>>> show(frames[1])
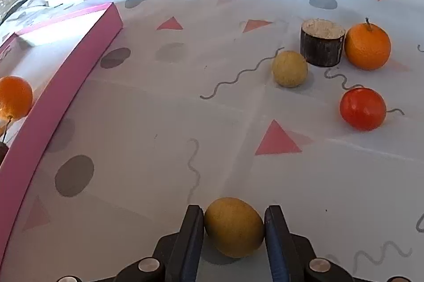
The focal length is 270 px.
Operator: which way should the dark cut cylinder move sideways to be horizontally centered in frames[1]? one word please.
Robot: left
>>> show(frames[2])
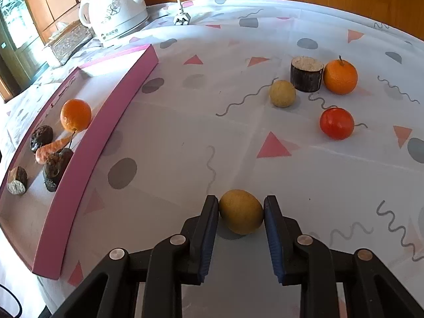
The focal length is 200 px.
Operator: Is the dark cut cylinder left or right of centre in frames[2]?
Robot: right
